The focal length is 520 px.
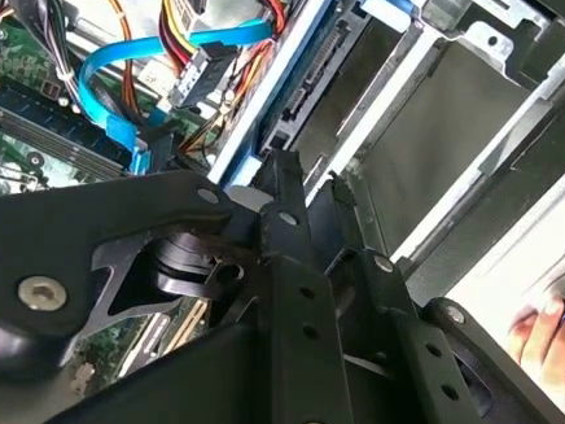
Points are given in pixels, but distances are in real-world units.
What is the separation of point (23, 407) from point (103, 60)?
17.0cm

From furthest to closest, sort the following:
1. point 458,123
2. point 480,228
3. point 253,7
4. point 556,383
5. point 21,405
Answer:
1. point 556,383
2. point 253,7
3. point 458,123
4. point 480,228
5. point 21,405

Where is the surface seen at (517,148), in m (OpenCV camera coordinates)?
(0.082, -0.022, 0.181)

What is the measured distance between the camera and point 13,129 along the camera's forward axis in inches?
12.79

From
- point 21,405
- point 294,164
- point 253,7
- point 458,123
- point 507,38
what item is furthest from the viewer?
point 253,7

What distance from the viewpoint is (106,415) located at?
5.9 centimetres

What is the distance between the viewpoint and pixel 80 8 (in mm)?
316

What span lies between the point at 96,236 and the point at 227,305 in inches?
1.48

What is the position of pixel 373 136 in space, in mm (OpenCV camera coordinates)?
(63, -51, 356)

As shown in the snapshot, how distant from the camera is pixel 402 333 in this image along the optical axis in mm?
95

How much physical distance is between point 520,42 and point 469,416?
0.445 ft

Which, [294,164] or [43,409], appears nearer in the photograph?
[43,409]

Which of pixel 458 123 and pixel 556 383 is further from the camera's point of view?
pixel 556 383

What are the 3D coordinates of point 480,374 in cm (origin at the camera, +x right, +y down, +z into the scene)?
(4.1, 3.4, 10.6)

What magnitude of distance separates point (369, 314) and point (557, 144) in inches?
4.33

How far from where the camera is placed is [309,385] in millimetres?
70

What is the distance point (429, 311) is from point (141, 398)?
75mm

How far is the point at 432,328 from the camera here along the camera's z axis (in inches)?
3.98

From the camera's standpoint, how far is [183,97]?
16.1cm

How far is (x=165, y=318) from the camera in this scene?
0.337 meters

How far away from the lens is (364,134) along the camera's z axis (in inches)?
7.70

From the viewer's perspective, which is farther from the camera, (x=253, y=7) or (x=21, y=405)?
(x=253, y=7)
